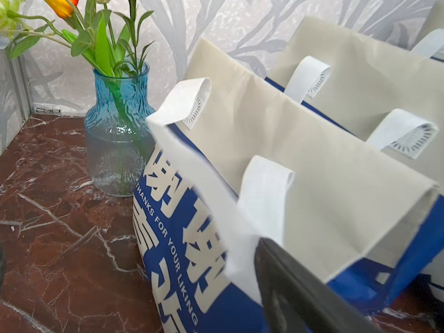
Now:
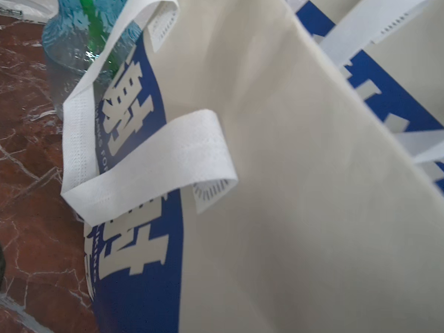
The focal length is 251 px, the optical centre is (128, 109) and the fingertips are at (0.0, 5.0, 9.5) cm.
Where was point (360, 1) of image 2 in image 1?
[293, 73]
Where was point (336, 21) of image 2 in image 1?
[285, 86]
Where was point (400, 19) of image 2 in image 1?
[320, 81]
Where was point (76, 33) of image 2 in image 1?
[110, 116]
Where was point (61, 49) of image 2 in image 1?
[99, 128]
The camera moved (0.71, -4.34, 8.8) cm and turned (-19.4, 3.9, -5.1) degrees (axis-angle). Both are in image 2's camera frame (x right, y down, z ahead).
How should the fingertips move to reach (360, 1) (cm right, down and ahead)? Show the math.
Same point in image 1: (293, 73)
Lens distortion: small
With the camera's turn undone = (293, 73) rotated by (19.4, -3.9, 5.1) degrees = (291, -2)
Disparity in x = 291 - 360 = -69 px
Pixels from centre = 291 - 128 = 163 px
Depth = (focal length * move right - pixels from centre * move ahead) / disparity = (251 * 0.71 - 163 * 8.8) / (-69) = (178.21 - 1434.4) / (-69) = -1256.19 / (-69) = 18.2 cm
Right of the camera: about 16.9 cm
Down from the camera: about -7.3 cm
Offset = (right, down, depth) - fingertips = (16.9, -7.3, 18.2) - (0.0, 5.0, 9.5) = (16.9, -12.3, 8.7) cm
Between the fingers? no
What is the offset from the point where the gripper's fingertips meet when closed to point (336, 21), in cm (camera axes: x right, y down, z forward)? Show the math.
Same point in image 1: (285, 86)
Lens distortion: small
With the camera's turn undone = (285, 86) rotated by (19.4, -3.9, 5.1) degrees = (279, 12)
Disparity in x = 279 - 336 = -57 px
Pixels from centre = 279 - 128 = 151 px
Depth = (focal length * move right - pixels from centre * move ahead) / disparity = (251 * 0.71 - 151 * 8.8) / (-57) = (178.21 - 1328.8) / (-57) = -1150.59 / (-57) = 20.2 cm
Right of the camera: about 16.8 cm
Down from the camera: about -6.7 cm
Offset = (right, down, depth) - fingertips = (16.8, -6.7, 20.2) - (0.0, 5.0, 9.5) = (16.8, -11.7, 10.7) cm
Between the fingers? no
